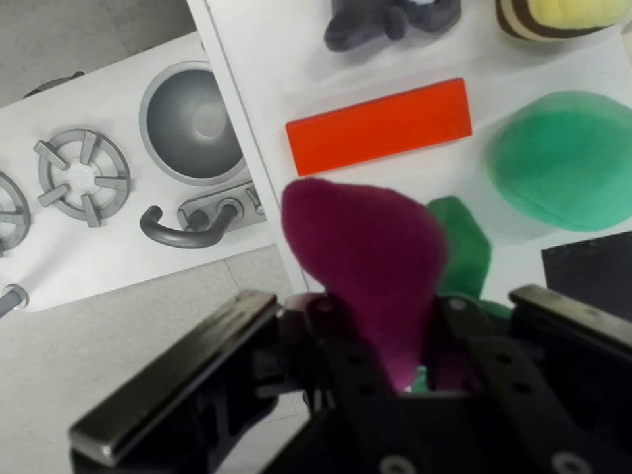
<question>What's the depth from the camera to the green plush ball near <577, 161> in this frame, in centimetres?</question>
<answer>21.1 centimetres.</answer>
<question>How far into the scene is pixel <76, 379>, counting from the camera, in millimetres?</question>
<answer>1328 millimetres.</answer>
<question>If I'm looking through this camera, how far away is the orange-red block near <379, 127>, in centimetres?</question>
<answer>25.1 centimetres.</answer>
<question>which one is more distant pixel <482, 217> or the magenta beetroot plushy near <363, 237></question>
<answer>Pixel <482, 217>.</answer>
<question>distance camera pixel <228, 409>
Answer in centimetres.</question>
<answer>9.8 centimetres.</answer>
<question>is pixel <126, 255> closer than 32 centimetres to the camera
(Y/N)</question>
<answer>N.</answer>
